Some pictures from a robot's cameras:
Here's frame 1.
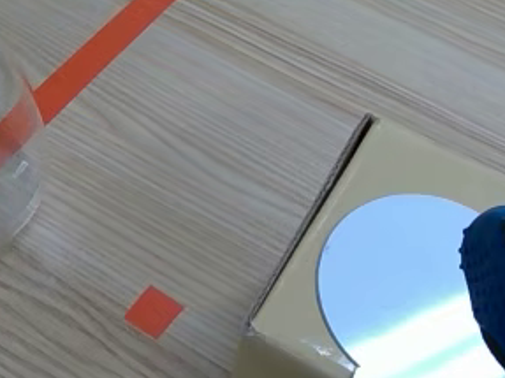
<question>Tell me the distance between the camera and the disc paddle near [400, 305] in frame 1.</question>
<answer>Roughly 20.3 cm from the viewpoint.</answer>
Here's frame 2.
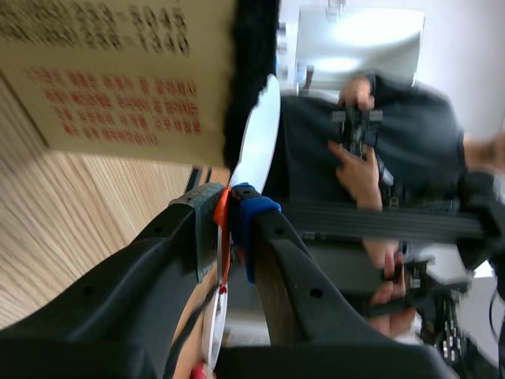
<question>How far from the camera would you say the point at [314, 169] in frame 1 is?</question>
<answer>About 35.4 cm.</answer>
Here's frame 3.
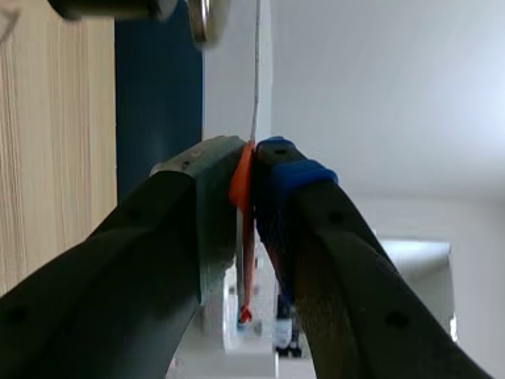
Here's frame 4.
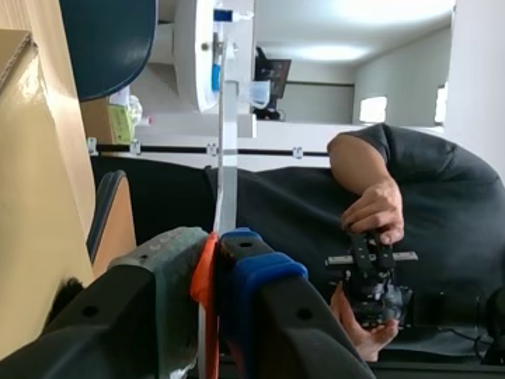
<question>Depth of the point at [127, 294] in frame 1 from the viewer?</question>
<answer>The depth is 30.8 cm.</answer>
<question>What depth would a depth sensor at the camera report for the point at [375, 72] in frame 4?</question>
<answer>Roughly 302.5 cm.</answer>
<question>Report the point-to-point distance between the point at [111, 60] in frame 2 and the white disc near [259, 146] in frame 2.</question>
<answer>Straight line: 7.2 cm.</answer>
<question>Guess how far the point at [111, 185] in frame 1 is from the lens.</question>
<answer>It's about 33.8 cm away.</answer>
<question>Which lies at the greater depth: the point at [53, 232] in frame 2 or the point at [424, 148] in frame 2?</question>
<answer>The point at [424, 148] in frame 2, it's more distant.</answer>
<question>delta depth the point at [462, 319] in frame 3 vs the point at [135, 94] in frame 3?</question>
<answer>Approximately 201.9 cm.</answer>
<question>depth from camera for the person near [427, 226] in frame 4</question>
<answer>Around 105.8 cm.</answer>
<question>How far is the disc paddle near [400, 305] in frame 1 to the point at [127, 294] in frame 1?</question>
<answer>roughly 14.5 cm</answer>
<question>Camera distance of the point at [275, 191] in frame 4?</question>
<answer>100.7 cm from the camera.</answer>
